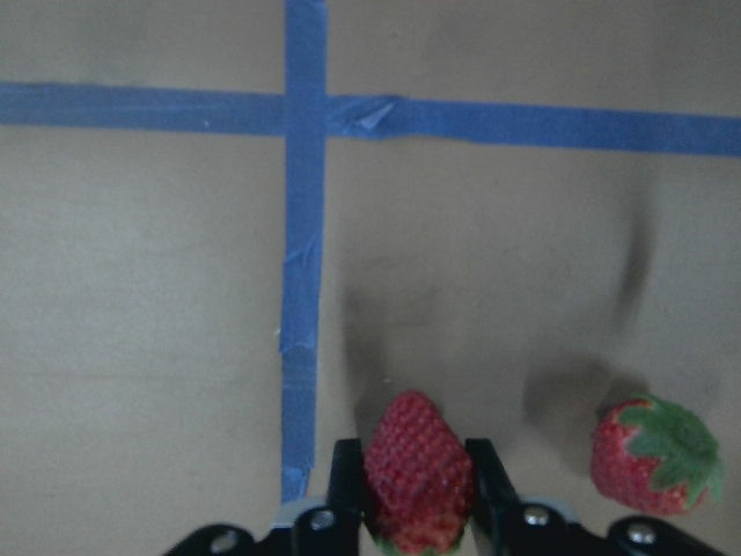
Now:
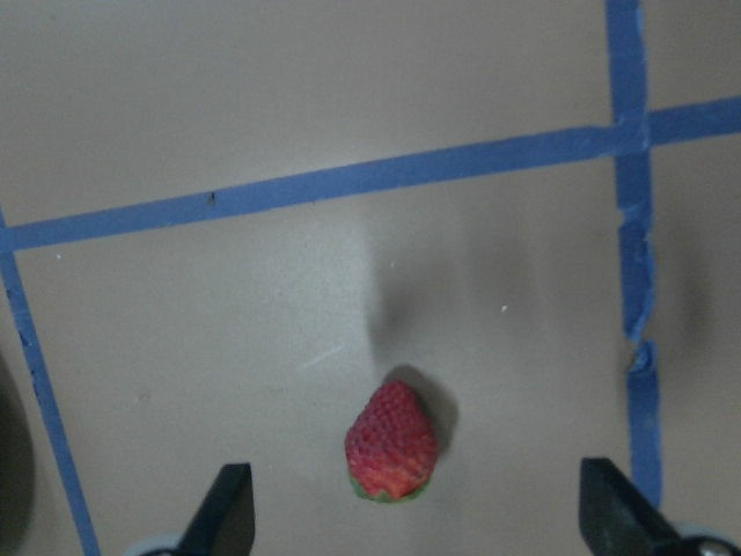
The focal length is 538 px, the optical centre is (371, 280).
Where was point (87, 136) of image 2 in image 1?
out of view
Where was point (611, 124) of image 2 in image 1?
out of view
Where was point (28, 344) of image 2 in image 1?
out of view
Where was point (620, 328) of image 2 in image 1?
out of view
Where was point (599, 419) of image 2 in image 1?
out of view
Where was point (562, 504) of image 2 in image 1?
out of view
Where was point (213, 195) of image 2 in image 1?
out of view
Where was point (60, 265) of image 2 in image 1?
out of view
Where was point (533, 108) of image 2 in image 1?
out of view
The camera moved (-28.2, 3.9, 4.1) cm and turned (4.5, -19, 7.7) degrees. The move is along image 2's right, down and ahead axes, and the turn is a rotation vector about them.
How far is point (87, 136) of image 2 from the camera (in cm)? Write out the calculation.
Same point in image 1: out of view, so can't triangulate
Depth by eye ≈ 19.8 cm
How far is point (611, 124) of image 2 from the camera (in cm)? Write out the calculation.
Same point in image 1: out of view, so can't triangulate
Depth by eye ≈ 15.6 cm
